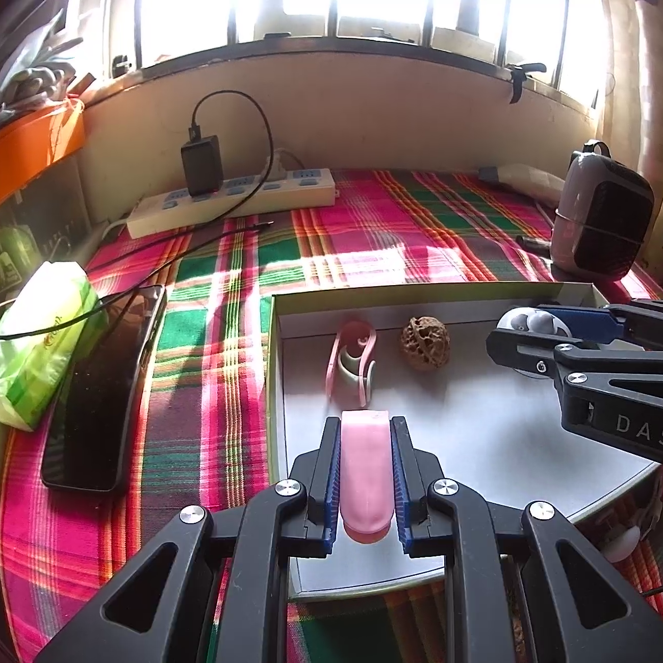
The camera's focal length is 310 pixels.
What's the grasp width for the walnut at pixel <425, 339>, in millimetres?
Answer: 27 mm
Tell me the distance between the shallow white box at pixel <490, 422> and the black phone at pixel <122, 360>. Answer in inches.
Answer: 8.9 in
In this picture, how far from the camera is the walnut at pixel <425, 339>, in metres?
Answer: 0.163 m
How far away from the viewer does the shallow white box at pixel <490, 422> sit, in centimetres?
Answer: 15.7 cm
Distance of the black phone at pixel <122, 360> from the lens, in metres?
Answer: 0.158 m
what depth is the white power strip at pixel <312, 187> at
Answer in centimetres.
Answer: 30.7 cm
